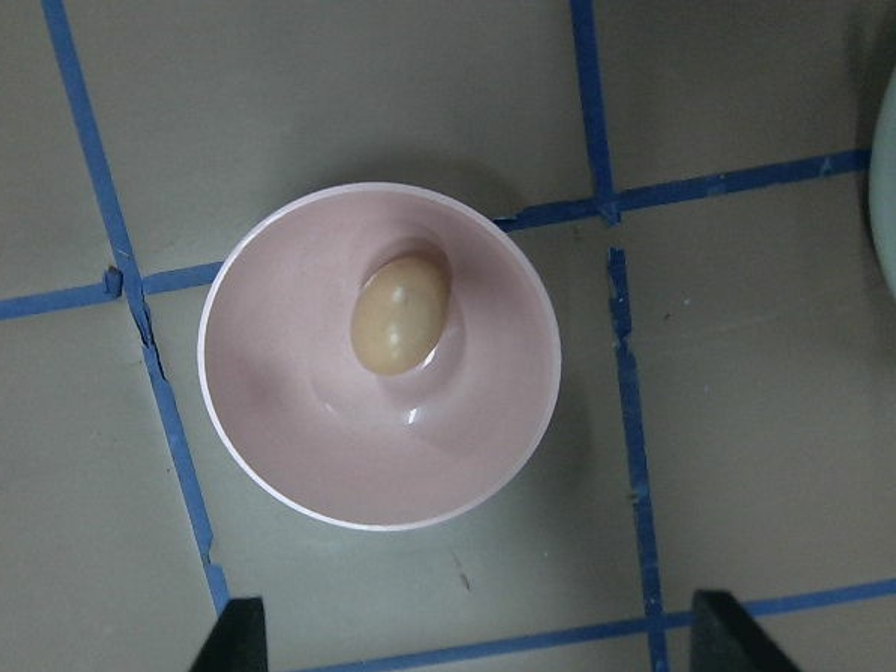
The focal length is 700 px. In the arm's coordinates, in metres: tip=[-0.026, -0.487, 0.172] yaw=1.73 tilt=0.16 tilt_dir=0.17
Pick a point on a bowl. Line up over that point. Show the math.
Bowl: pixel (363, 450)
Going straight down, the gripper lands at: (444, 390)
Gap right in the picture ≈ -0.038 m
Gap up in the picture ≈ -0.022 m
Picture right, in the arm's axes = (cos(yaw), sin(yaw)) = (cos(1.73), sin(1.73)) = (-0.159, 0.987)
Picture up, in the arm's axes = (-sin(yaw), cos(yaw)) = (-0.987, -0.159)
Move = gap right × picture right + gap up × picture up = -0.038 × (-0.159, 0.987) + (-0.022) × (-0.987, -0.159) = (0.028, -0.034) m
New position = tip + move = (-0.026, -0.487) + (0.028, -0.034) = (0.002, -0.521) m
Distance to move = √(0.028² + (-0.034)²) = 0.044 m
Lined up before the move (within 0.02 m)? 0.044 ≥ 0.02, so no
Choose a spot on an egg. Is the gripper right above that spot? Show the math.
Egg: pixel (400, 314)
Going straight down, the gripper lands at: (444, 390)
Gap right in the picture ≈ -0.019 m
Gap up in the picture ≈ 0.043 m
Picture right, in the arm's axes = (cos(yaw), sin(yaw)) = (cos(1.73), sin(1.73)) = (-0.159, 0.987)
Picture up, in the arm's axes = (-sin(yaw), cos(yaw)) = (-0.987, -0.159)
Move = gap right × picture right + gap up × picture up = -0.019 × (-0.159, 0.987) + 0.043 × (-0.987, -0.159) = (-0.039, -0.026) m
New position = tip + move = (-0.026, -0.487) + (-0.039, -0.026) = (-0.065, -0.513) m
Distance to move = √((-0.039)² + (-0.026)²) = 0.047 m
Lined up (within 0.02 m)? 0.047 ≥ 0.02, so no
